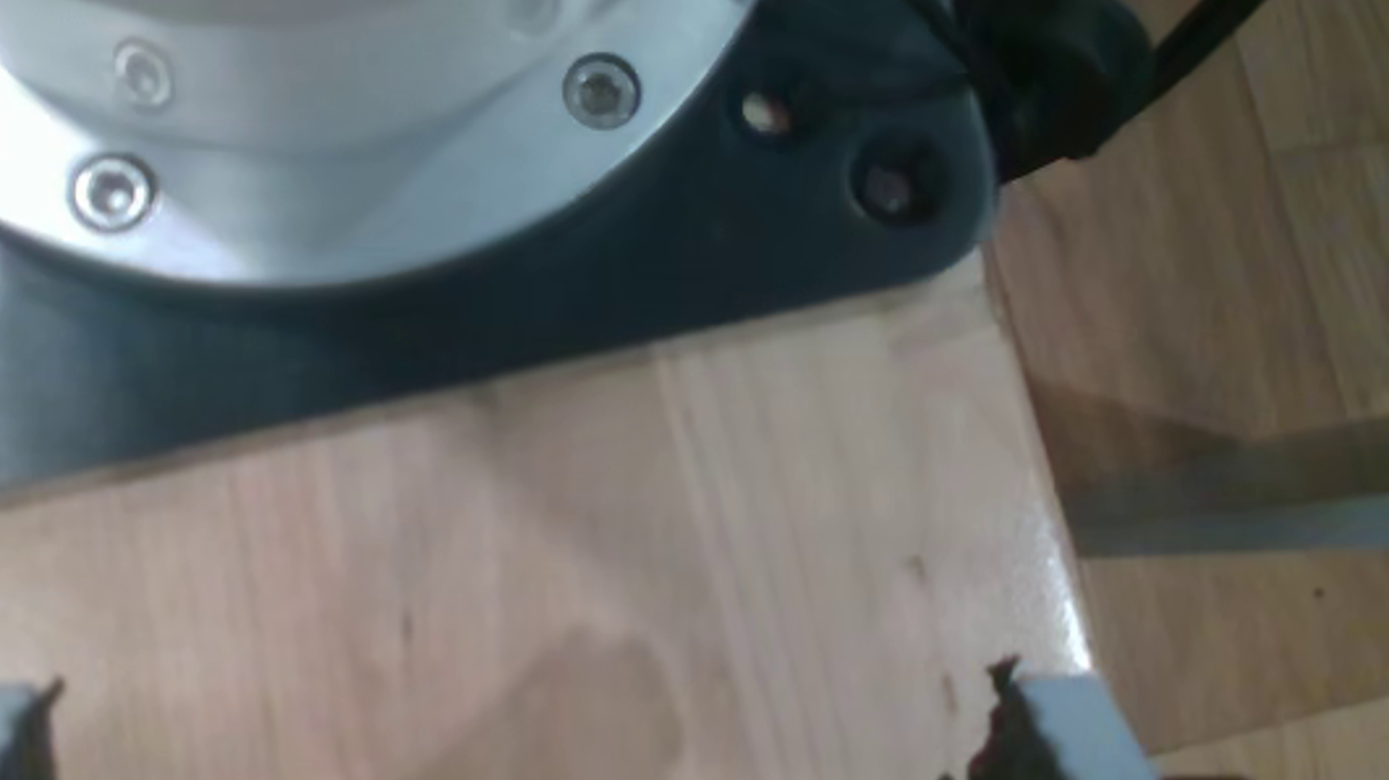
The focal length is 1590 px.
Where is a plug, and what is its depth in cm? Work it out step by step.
Location: (1063, 48)
Edges: (988, 78), (1144, 32)
Span in pixels = √((1144 - 988)² + (78 - 32)²) = 163 px
Real span ≈ 2.0 cm
Distance = focal length · real span / span in pixels = 1590 · 2.0 / 163 = 19.5 cm
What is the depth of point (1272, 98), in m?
1.033
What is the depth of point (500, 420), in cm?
18.7
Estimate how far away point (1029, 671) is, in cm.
18.6
